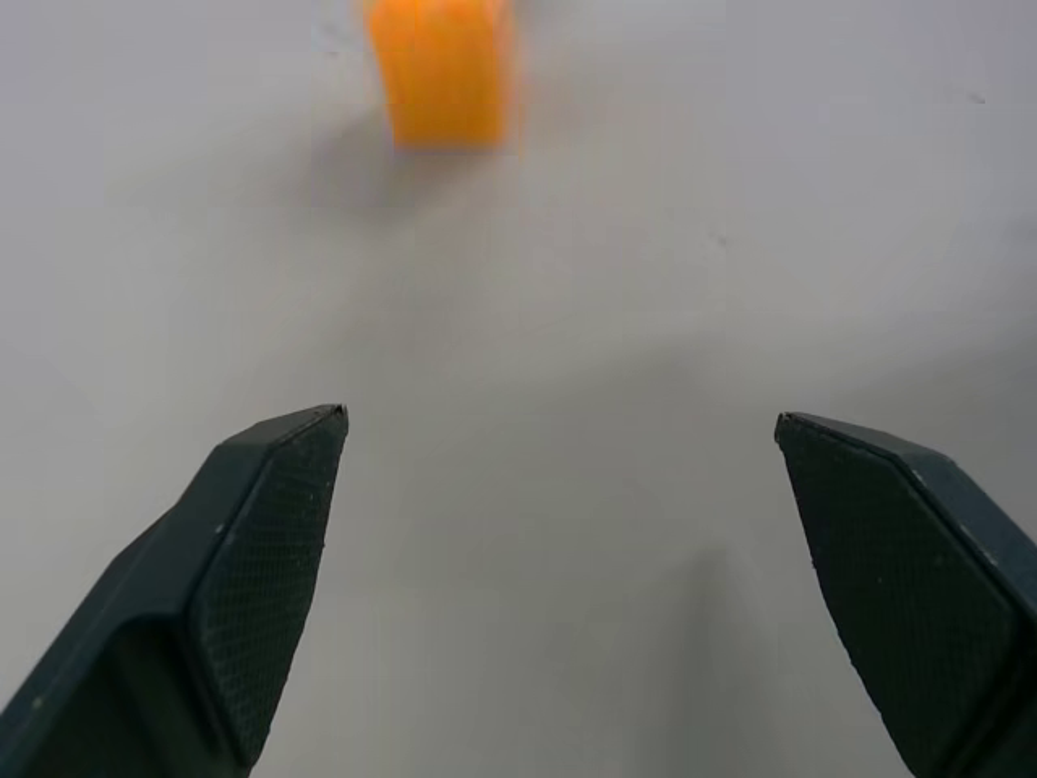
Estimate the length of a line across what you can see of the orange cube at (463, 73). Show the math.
Actual size ≈ 3.3 cm
Endpoints: (381, 73), (511, 73)
Size in pixels = 511 − 381 = 130 px
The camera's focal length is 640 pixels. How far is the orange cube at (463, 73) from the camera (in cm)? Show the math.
Distance = focal length × actual size / size in pixels = 640 × 3.3 / 130 = 16.2 cm
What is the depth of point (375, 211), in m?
0.17
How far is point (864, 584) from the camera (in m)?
0.08
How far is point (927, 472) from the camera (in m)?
0.07
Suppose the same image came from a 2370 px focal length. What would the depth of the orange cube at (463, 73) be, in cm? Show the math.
Distance = focal length × actual size / size in pixels = 2370 × 3.3 / 130 = 60.2 cm
